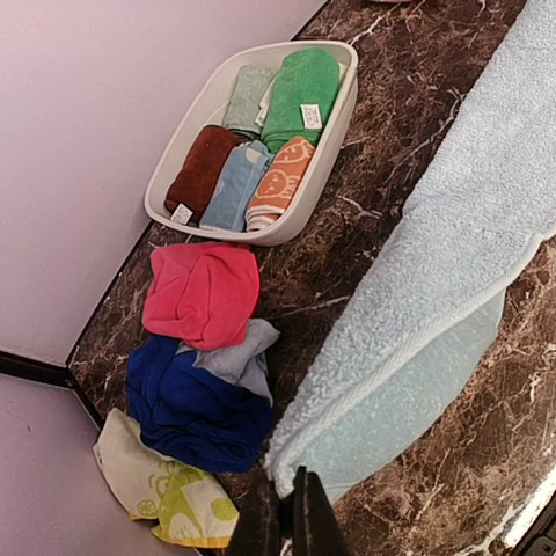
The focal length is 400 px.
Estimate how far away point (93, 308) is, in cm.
69.4
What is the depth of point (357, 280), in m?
0.473
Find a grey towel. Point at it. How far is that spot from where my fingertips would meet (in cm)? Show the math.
Where the fingertips would meet: at (286, 490), depth ≈ 9.2 cm
Grey towel: at (235, 359), depth ≈ 45.2 cm
Forward = object depth - fingertip depth = 45.2 - 9.2 = 36.0 cm
Right of the fingertips ≈ -5.1 cm
Down from the fingertips ≈ 3.8 cm
Straight-line distance = sqrt(forward^2 + right^2 + down^2) = sqrt(36.0^2 + (-5.1)^2 + 3.8^2) = 36.6 cm
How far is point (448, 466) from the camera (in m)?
0.352
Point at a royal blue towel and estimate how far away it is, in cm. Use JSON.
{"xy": [195, 404], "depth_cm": 44.1}
